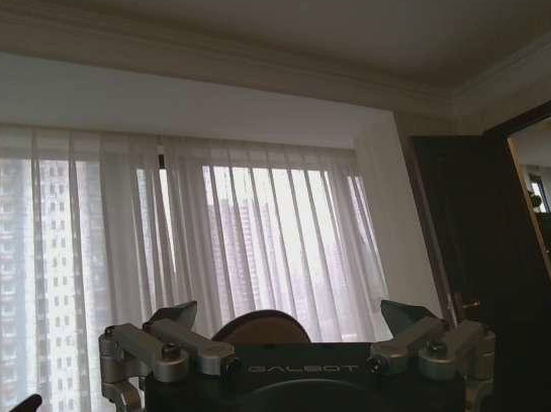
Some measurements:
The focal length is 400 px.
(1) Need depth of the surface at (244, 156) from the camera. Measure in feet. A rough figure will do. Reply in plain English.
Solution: In camera coordinates, the surface at (244, 156) has a depth of 10 feet.
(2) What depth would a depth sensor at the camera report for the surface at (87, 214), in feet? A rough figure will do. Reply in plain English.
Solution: Looking through the camera, the surface at (87, 214) is about 8 feet away.
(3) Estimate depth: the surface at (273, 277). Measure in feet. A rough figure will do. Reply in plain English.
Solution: Seen from the camera, the surface at (273, 277) lies at a depth of 10 feet.
